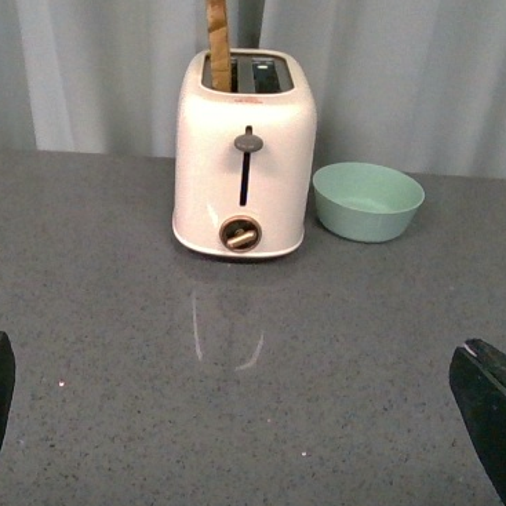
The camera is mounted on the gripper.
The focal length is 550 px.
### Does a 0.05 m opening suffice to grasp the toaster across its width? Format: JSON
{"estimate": false}

